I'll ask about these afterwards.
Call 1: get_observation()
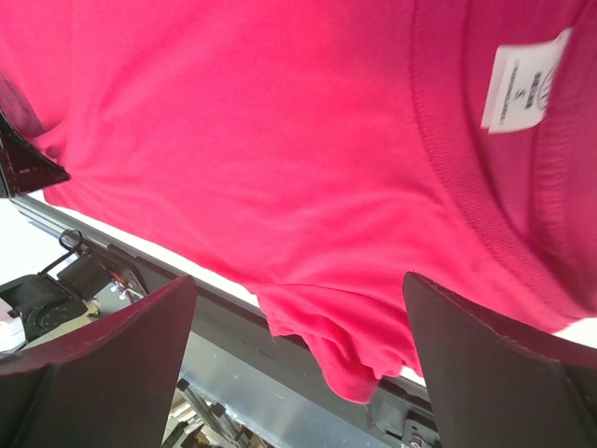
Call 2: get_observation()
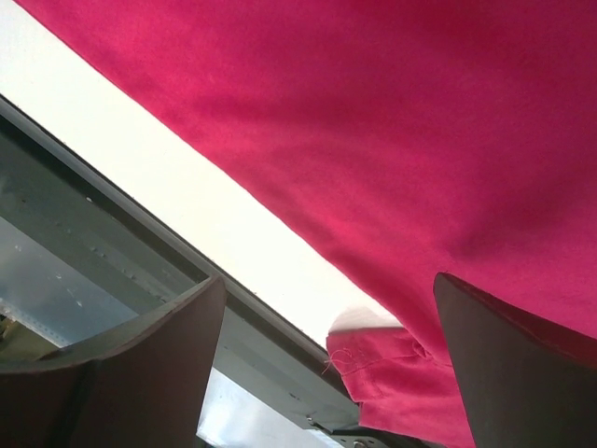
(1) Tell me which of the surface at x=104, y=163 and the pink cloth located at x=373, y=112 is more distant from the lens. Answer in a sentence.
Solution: It would be the surface at x=104, y=163.
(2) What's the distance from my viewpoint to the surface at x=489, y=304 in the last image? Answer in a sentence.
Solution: I'd say 10.3 centimetres.
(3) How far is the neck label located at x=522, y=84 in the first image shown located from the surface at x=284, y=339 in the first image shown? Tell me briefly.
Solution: ~33.8 centimetres
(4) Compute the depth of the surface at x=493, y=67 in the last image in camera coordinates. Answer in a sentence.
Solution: That's 10.2 centimetres.
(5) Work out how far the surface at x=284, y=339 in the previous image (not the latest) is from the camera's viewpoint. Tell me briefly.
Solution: 40.2 centimetres or so.
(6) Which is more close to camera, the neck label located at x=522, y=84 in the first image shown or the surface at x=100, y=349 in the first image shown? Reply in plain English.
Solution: The surface at x=100, y=349 in the first image shown, I think.
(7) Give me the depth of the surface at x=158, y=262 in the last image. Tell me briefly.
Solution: Approximately 26.8 centimetres.
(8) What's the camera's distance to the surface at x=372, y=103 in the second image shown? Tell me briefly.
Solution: 12.3 centimetres, roughly.
